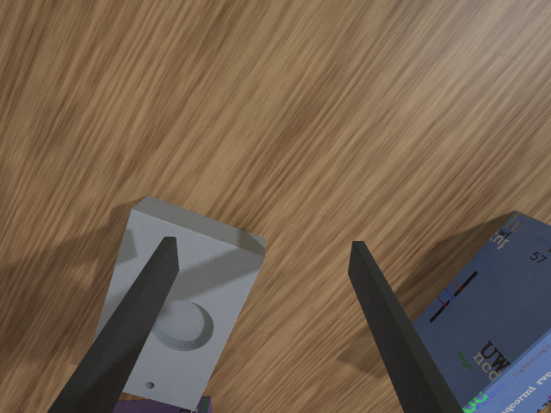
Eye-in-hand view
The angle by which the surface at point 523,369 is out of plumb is 90 deg.
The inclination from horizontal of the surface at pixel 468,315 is 90 deg.
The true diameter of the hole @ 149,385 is 6 mm.
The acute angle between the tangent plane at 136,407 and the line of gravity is 0 deg.
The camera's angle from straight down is 19 deg.
